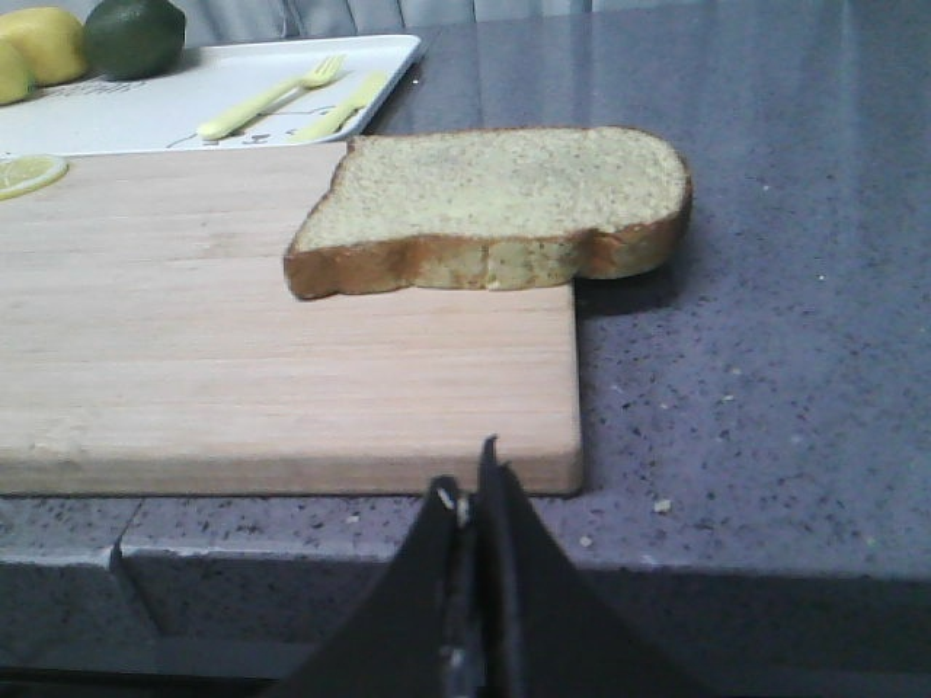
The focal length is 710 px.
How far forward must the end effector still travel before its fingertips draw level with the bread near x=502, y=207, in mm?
168 mm.

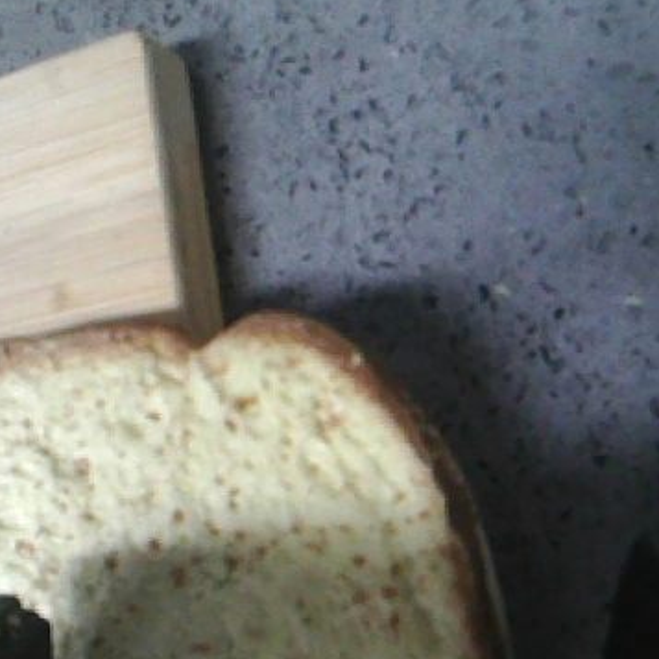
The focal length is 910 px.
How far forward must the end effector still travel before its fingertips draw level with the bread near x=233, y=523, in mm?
15 mm.

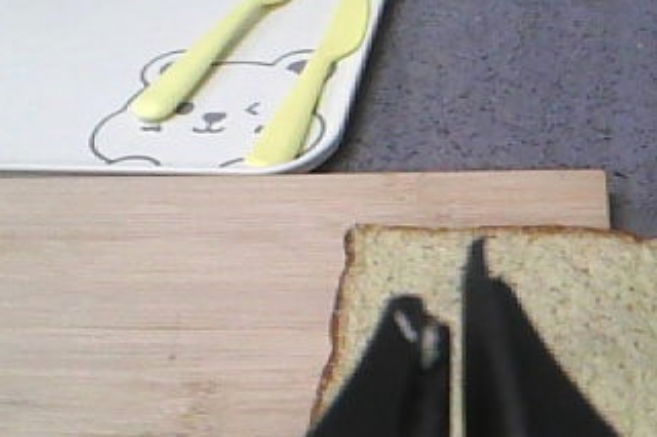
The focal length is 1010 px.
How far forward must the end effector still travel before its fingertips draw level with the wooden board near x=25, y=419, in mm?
190 mm.

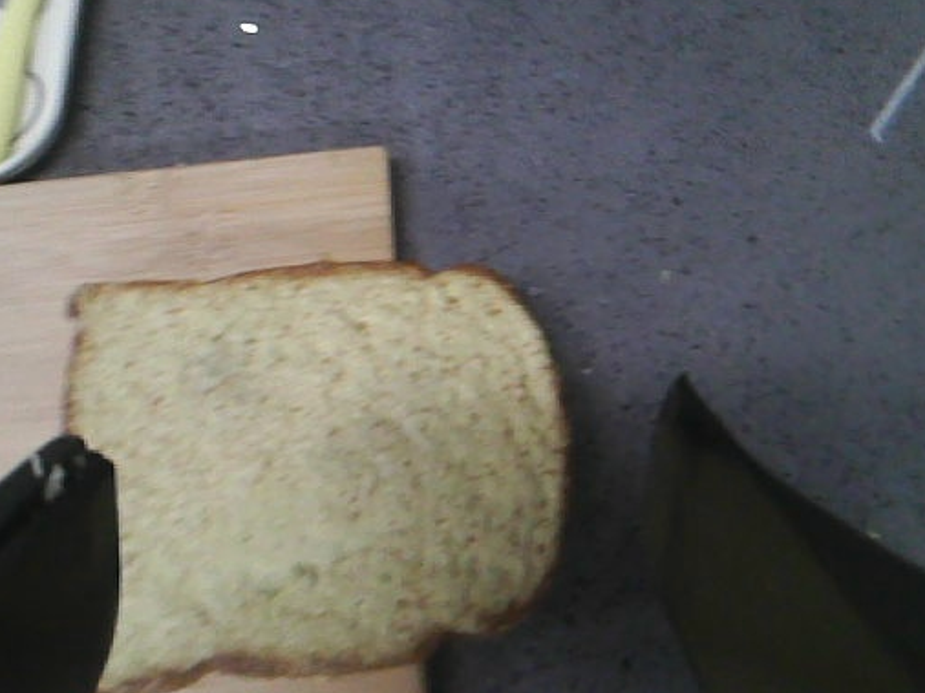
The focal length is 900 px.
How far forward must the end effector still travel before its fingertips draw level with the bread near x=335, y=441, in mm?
127 mm.

